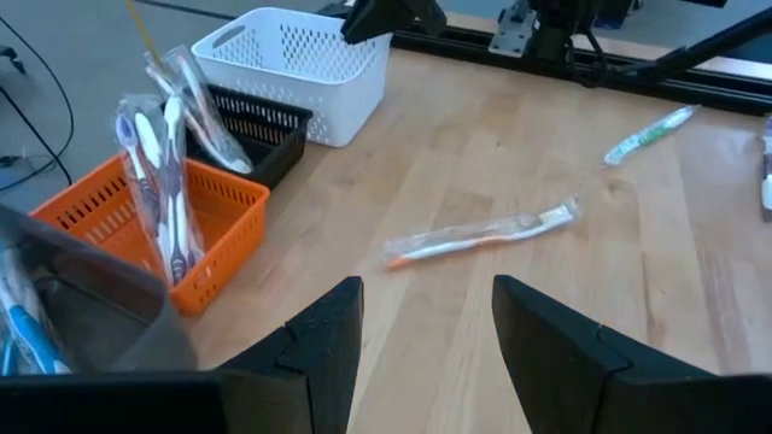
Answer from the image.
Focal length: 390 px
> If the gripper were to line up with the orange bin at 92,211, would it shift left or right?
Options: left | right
left
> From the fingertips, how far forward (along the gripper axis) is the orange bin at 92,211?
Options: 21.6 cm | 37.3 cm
21.6 cm
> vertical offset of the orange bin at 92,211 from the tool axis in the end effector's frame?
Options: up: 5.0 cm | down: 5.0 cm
down: 5.0 cm
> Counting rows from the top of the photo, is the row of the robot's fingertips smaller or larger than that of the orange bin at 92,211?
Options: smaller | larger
larger
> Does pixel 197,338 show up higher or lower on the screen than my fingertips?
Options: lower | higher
lower
